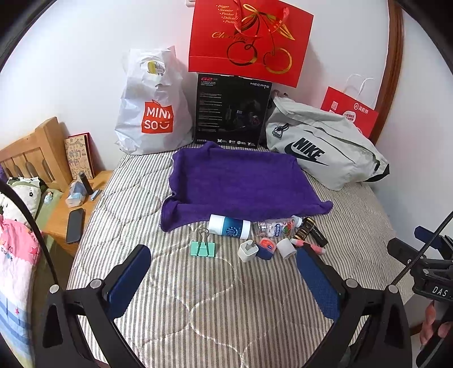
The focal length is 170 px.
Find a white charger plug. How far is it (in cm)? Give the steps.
Location: (247, 250)
Edge pixels: (238, 256), (256, 245)
Size in pixels = √((256 − 238)² + (256 − 245)²) = 21 px
Physical size ≈ 3.7 cm
Distance = focal length × physical size / size in pixels = 170 × 3.7 / 21 = 30.0 cm
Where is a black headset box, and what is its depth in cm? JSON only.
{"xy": [232, 110], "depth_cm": 46.6}
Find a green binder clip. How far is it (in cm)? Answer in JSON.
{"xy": [203, 246], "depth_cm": 30.5}
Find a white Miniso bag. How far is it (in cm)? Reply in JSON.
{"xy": [153, 107], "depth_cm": 37.2}
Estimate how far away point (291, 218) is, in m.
0.33
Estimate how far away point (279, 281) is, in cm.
26.9
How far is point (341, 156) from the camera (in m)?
0.40
